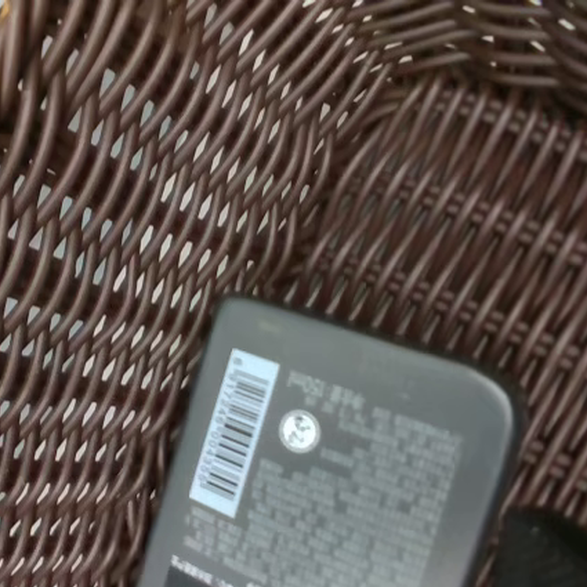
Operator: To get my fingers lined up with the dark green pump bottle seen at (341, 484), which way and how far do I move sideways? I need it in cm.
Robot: 2.5 cm to the right.
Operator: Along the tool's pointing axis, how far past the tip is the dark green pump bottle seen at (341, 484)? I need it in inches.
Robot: About 1.4 in.
